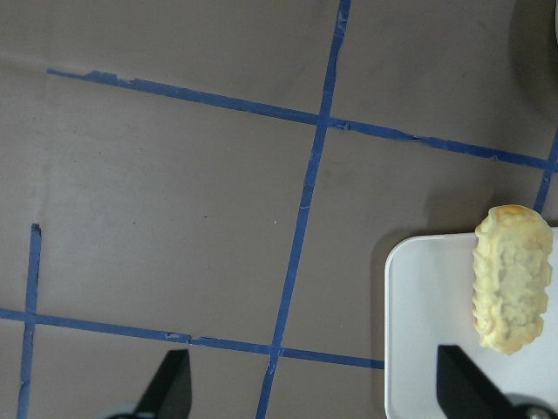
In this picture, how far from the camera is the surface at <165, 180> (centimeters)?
Somewhere near 37.9 centimeters.
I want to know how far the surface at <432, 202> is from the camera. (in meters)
0.402 meters, roughly.
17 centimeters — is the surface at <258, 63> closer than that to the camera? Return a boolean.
false
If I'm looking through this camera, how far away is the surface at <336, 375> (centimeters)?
Somewhere near 43.0 centimeters.
